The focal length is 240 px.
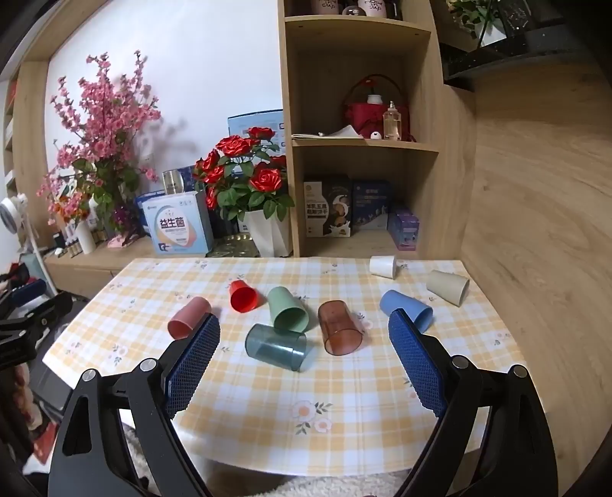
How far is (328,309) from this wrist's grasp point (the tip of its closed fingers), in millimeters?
327

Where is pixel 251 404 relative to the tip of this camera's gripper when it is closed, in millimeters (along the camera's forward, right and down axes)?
(197, -85, 210)

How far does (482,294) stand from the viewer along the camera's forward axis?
515 mm

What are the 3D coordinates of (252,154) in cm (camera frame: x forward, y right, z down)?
(56.9, -13.0, -25.9)

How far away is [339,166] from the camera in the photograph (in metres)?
0.928

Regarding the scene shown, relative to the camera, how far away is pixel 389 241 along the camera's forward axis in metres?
0.878

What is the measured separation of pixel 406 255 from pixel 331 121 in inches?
23.12

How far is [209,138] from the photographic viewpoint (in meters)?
0.937

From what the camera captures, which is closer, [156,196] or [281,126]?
[281,126]

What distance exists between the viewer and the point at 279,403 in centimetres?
32.9

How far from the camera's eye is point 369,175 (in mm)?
927

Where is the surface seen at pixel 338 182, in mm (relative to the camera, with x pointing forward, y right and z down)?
(833, 131, -260)

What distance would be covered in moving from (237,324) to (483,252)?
0.678m

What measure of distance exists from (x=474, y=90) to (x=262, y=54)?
0.827m

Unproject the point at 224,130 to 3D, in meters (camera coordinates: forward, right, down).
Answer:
(0.913, -0.346, -0.553)

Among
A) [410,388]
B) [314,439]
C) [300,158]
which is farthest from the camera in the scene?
[300,158]

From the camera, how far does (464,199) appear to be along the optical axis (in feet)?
1.927

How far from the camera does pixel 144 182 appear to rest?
1.057 metres

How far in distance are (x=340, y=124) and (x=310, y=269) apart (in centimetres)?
58.4

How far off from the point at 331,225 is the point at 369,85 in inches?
22.12

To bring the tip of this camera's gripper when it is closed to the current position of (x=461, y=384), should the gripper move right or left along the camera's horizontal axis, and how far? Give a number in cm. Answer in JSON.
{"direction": "right", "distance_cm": 5.2}

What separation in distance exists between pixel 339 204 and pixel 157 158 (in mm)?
948

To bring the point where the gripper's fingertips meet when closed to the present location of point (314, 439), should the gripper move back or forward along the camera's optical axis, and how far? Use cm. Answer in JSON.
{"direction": "forward", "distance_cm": 13.9}

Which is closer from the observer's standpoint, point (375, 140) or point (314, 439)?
point (314, 439)

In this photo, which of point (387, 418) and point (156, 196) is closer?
point (387, 418)

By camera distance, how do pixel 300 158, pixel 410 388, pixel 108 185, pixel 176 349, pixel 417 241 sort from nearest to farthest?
pixel 176 349 < pixel 410 388 < pixel 300 158 < pixel 417 241 < pixel 108 185

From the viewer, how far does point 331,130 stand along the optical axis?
2.769 feet
